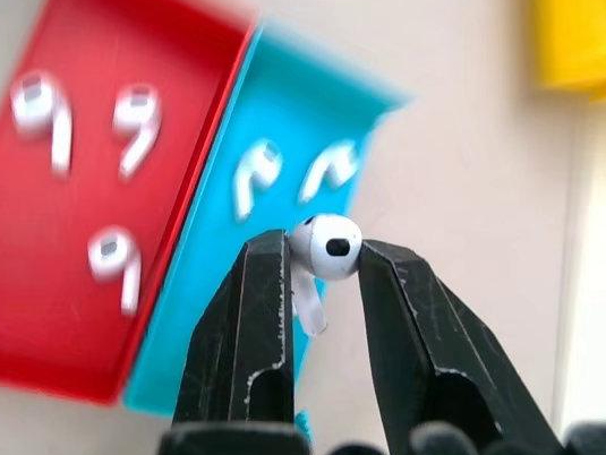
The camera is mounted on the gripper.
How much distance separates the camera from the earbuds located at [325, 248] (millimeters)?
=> 95 millimeters
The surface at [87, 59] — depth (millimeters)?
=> 176 millimeters
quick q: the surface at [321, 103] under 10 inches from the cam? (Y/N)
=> Y
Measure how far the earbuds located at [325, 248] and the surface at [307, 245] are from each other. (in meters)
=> 0.004 meters
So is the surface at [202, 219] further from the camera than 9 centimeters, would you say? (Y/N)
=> Y
